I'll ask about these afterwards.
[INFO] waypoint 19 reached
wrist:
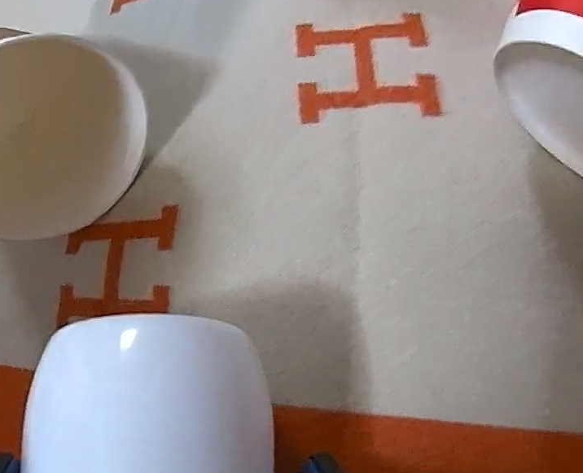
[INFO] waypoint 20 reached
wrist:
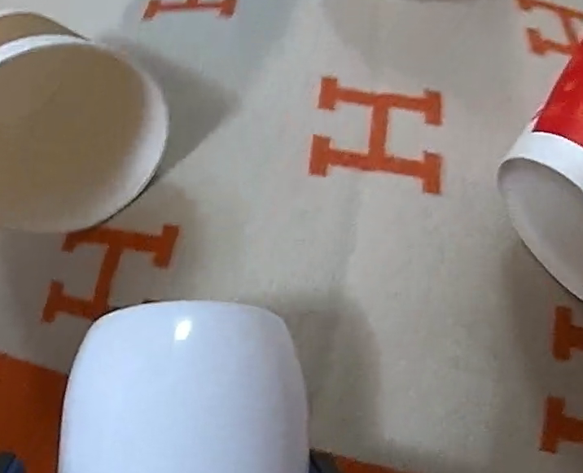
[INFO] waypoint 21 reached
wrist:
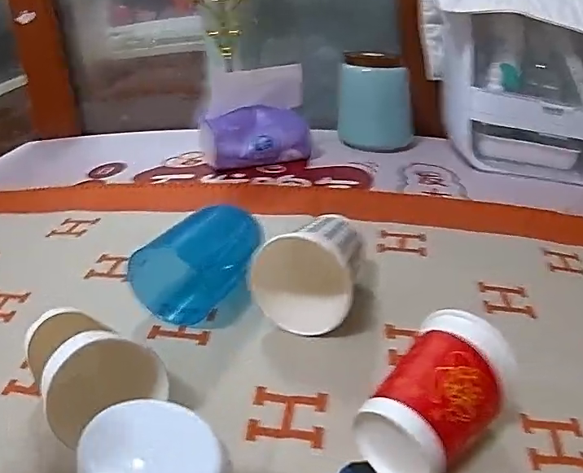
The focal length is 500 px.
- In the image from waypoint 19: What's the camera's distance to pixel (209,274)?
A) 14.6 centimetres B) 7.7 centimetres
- A
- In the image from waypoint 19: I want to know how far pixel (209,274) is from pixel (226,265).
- 0.6 centimetres
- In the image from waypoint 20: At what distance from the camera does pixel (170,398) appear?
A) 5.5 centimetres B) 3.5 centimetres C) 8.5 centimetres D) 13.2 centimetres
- C
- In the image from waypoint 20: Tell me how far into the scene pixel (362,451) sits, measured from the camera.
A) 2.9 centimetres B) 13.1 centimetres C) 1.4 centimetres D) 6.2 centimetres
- B
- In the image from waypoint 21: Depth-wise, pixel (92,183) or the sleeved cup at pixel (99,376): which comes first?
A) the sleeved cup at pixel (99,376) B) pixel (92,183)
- A
